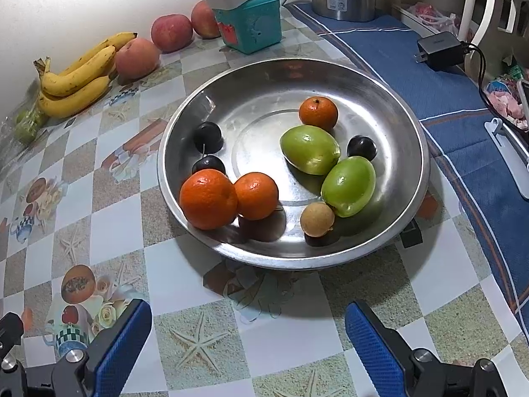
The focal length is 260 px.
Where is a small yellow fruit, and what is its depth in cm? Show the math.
Position in the image: (316, 220)
Opposite edges: (317, 202), (317, 237)
Apparent size = 237 - 202 = 35 px
Physical size ~ 2.4 cm
Distance from the camera = focal length * physical size / apparent size = 260 * 2.4 / 35 = 17.8 cm
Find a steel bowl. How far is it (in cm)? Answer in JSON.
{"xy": [253, 102], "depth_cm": 25.7}
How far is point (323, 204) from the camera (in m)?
0.177
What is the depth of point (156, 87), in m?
0.310
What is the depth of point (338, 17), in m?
0.323
